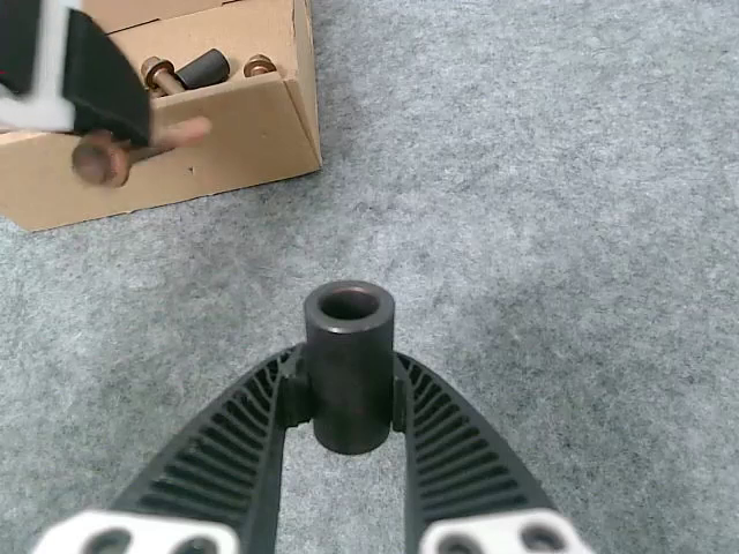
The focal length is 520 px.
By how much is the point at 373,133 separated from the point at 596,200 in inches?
5.10

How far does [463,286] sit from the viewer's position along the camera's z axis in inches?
9.82

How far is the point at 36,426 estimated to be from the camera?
0.25m

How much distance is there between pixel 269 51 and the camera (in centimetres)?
35.9

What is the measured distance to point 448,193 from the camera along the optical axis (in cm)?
27.7

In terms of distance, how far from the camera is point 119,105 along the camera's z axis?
0.15 meters

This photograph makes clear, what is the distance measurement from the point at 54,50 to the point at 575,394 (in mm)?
214

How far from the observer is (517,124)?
29.1cm

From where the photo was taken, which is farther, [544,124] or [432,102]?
[432,102]

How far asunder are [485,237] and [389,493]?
0.13m

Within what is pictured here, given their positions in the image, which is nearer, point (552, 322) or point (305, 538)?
point (305, 538)

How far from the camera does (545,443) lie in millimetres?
210

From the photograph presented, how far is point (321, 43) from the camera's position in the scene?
0.35 m

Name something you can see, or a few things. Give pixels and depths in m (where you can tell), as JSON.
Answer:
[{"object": "upright dark sleeve", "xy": [349, 317]}, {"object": "box", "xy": [221, 143], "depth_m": 0.270}]

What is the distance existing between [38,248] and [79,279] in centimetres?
4.2

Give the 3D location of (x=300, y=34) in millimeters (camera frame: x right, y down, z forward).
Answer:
(-43, -131, 281)

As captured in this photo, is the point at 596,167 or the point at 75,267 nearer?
the point at 596,167

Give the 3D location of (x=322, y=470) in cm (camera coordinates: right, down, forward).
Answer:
(-2.5, 8.2, 22.1)
